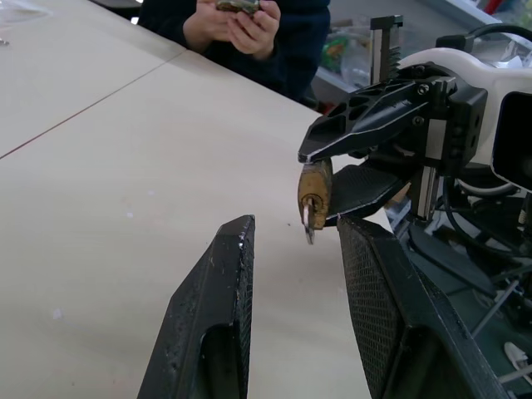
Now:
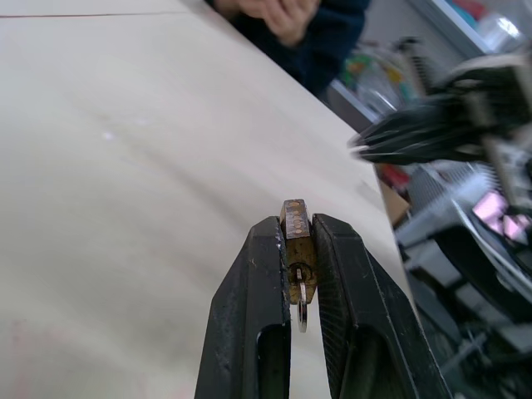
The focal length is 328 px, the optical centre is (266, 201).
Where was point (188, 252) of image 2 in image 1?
hidden
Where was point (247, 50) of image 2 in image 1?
[225, 78]
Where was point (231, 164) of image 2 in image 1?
[232, 203]
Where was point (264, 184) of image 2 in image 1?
[263, 212]
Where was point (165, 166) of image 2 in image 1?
[180, 225]
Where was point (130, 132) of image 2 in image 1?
[148, 205]
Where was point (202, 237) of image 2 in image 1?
hidden
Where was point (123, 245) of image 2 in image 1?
[166, 300]
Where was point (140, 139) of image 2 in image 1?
[156, 208]
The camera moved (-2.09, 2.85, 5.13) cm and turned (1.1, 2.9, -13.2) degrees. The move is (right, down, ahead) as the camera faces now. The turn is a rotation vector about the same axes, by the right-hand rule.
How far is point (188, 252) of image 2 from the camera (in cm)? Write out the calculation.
In image 1: hidden, so can't triangulate
Estimated depth ≈ 16.7 cm
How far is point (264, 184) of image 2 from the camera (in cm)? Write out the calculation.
In image 1: (263, 212)
Lens distortion: small
Corrected for the turn = (263, 212) rotated by (-1.1, -2.9, 13.2) degrees = (243, 215)
Disparity in y = 215 − 184 = 31 px
Pixels from centre = 215 − 201 = 14 px
Depth = (focal length × move down − pixels from centre × move ahead) ÷ disparity = (328 × 2.85 − 14 × 5.13) ÷ 31 = (934.8 − 71.82) ÷ 31 = 862.98 ÷ 31 = 27.8 cm
